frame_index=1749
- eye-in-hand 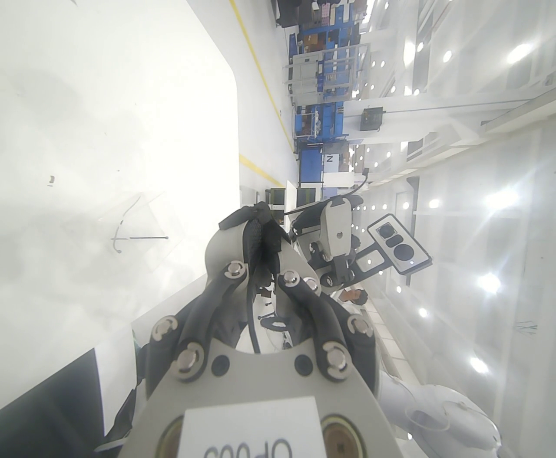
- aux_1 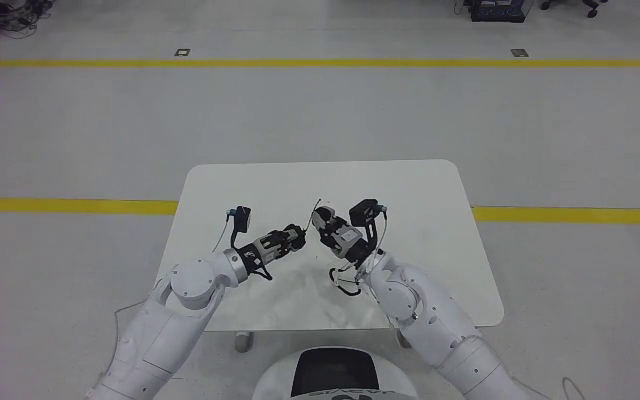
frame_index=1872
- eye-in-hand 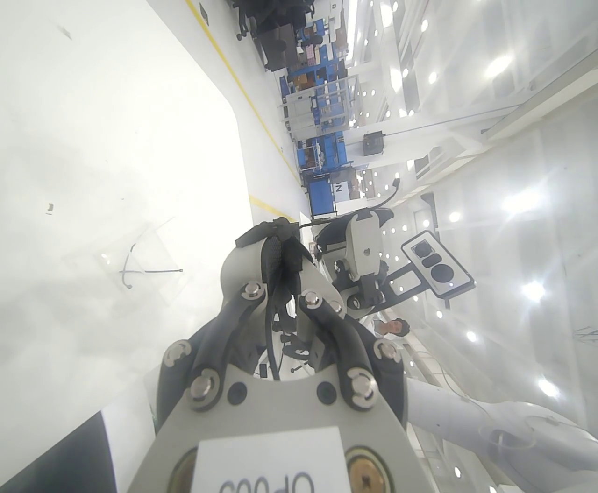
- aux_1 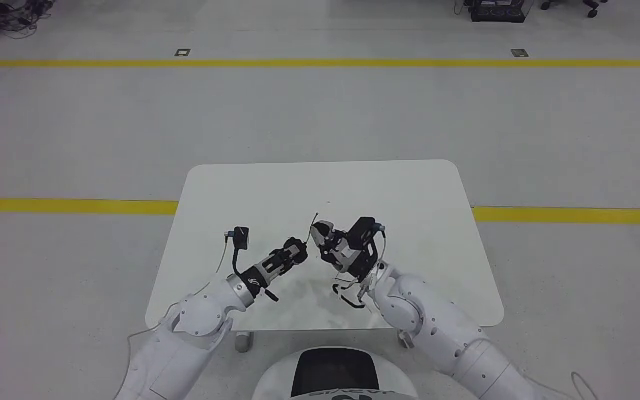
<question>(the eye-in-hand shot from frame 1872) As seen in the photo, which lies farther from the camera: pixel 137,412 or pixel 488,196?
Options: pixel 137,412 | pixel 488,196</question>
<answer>pixel 488,196</answer>
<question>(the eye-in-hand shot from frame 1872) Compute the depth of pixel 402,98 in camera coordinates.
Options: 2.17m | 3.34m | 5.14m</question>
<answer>5.14m</answer>
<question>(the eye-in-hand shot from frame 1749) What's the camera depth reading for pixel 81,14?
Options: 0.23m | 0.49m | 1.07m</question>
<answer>0.23m</answer>
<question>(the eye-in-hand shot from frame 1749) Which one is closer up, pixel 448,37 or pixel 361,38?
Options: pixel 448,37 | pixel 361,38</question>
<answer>pixel 448,37</answer>
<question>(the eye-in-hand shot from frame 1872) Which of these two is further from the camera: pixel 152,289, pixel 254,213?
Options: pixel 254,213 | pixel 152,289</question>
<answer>pixel 254,213</answer>
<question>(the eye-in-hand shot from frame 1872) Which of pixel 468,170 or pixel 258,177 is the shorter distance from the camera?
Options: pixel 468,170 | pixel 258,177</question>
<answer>pixel 258,177</answer>
